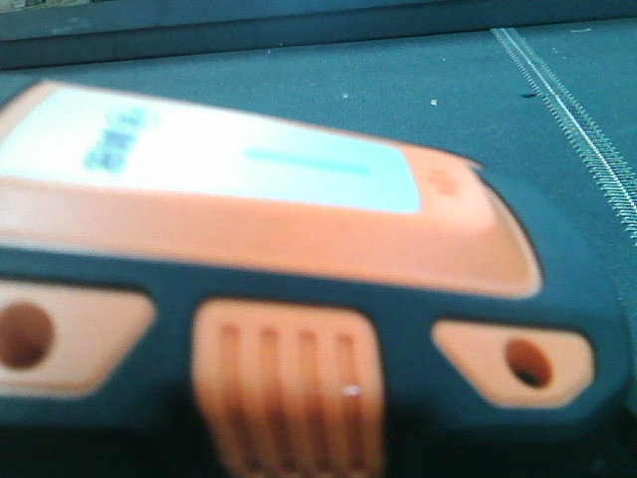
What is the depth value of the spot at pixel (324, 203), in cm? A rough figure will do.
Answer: About 6cm.
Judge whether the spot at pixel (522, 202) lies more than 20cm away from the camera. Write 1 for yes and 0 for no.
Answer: 0
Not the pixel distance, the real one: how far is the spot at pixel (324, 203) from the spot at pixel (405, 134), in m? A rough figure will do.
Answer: About 0.40m.
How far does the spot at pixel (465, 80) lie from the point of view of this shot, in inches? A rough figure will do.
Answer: About 21in.
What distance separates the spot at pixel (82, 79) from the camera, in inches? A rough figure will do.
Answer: About 25in.
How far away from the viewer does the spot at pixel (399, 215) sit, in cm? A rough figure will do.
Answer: About 7cm.
